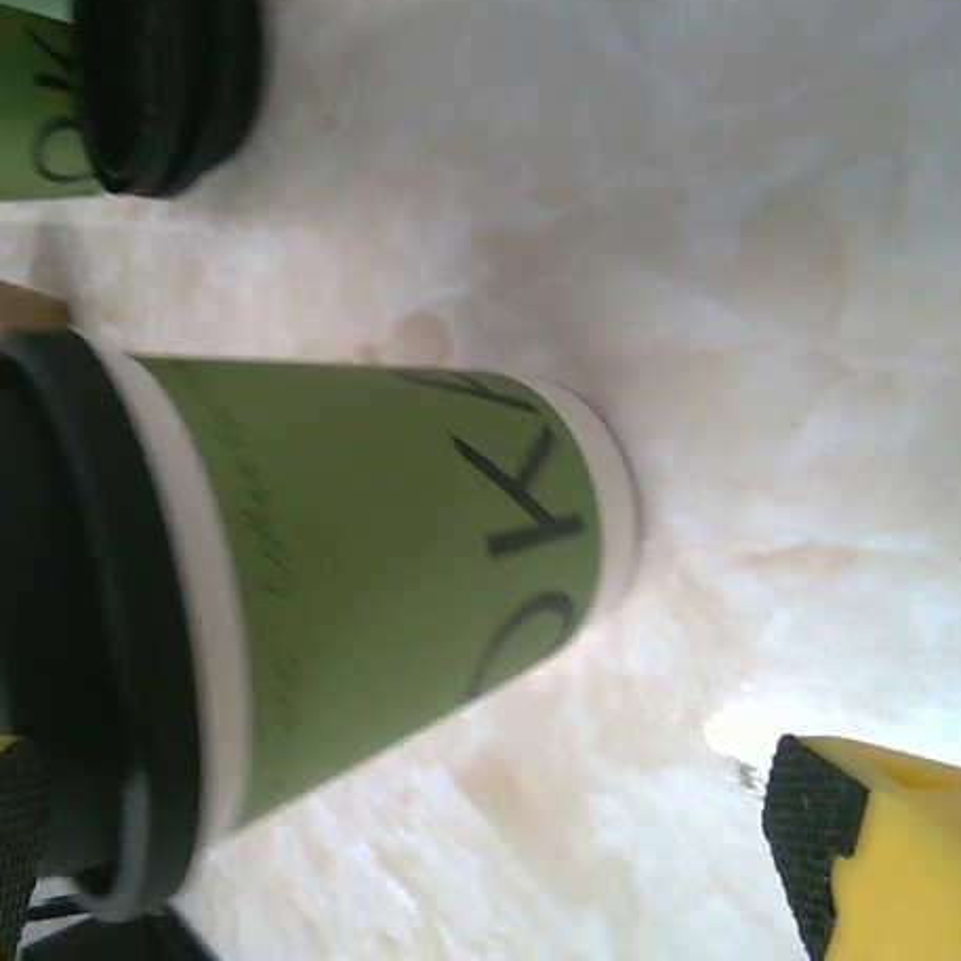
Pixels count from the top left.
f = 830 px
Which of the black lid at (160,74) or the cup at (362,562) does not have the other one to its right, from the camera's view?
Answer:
the cup
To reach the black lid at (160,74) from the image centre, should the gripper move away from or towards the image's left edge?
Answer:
towards
